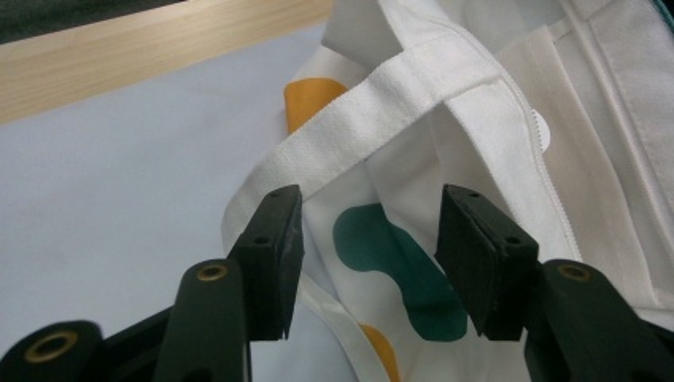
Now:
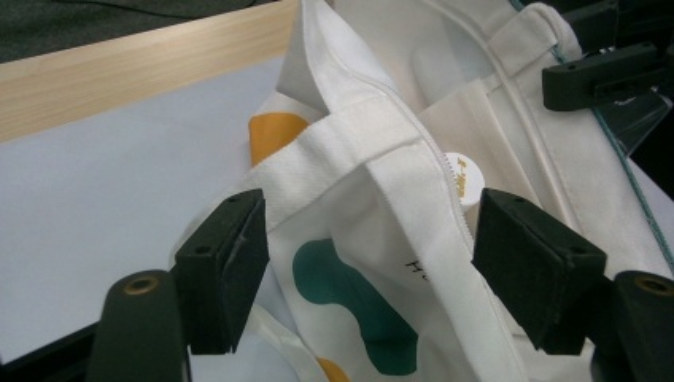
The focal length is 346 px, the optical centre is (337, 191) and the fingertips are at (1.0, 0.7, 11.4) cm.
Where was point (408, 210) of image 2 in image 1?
[492, 148]
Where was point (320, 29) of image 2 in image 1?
out of view
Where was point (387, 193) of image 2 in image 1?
[469, 131]
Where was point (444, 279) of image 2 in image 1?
[531, 223]
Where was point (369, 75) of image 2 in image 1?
[437, 15]
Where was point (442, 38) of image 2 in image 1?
out of view
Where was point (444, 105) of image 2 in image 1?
[506, 56]
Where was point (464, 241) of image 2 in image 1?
[545, 187]
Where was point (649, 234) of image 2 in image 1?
out of view
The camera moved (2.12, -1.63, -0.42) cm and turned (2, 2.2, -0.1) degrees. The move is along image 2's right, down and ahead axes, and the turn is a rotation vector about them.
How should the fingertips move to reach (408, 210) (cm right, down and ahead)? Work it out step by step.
Match in image 1: (492, 148)
Lens distortion: small
With the camera's turn undone = (492, 148) rotated by (-2, -2.2, 0.1) degrees = (476, 161)
Shift in x = 476 − 408 = 68 px
Pixels from centre = 476 − 337 = 139 px
Depth = (focal length × move right − pixels from centre × move ahead) / shift = (346 × 2.12 − 139 × (-0.42)) / 68 = (733.52 − (-58.38)) / 68 = 791.9 / 68 = 11.6 cm
Right of the camera = (x − centre x) × depth / focal length = (408 − 337) × 11.6 / 346 = 2.4 cm
Down from the camera = (y − centre y) × depth / focal length = (210 − 191) × 11.6 / 346 = 0.6 cm
Offset = (right, down, depth) − fingertips = (2.4, 0.6, 11.6) − (1.0, 0.7, 11.4) = (1.4, -0.1, 0.2) cm
Between the fingers? yes
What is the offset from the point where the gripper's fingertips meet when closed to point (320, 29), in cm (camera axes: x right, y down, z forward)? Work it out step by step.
Match in image 1: out of view, so can't triangulate
Depth by eye ≈ 14.4 cm
Right of the camera = (x − centre x) × depth / focal length = (320 − 337) × 14.4 / 346 = -0.7 cm
Down from the camera = (y − centre y) × depth / focal length = (29 − 191) × 14.4 / 346 = -6.7 cm
Offset = (right, down, depth) − fingertips = (-0.7, -6.7, 14.4) − (1.0, 0.7, 11.4) = (-1.7, -7.4, 3.0) cm
Between the fingers? no
